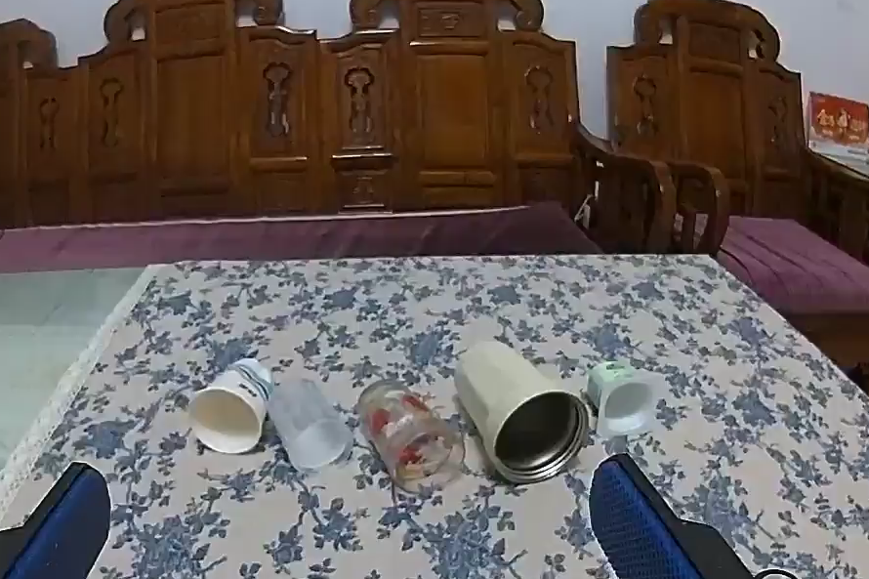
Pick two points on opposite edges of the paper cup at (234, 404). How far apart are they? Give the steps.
Actual size ≈ 6.8 cm
Endpoints: (194, 397), (266, 410)
Size in the image = √((266 - 194)² + (410 - 397)²) = 73 px
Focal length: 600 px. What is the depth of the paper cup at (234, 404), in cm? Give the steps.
Depth = focal length × actual size / size in the image = 600 × 6.8 / 73 = 55.9 cm
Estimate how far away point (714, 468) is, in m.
0.477
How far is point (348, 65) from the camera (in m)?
1.520
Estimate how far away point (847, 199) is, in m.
1.253
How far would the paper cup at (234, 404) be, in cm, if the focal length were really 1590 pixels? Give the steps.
Depth = focal length × actual size / size in the image = 1590 × 6.8 / 73 = 148.1 cm
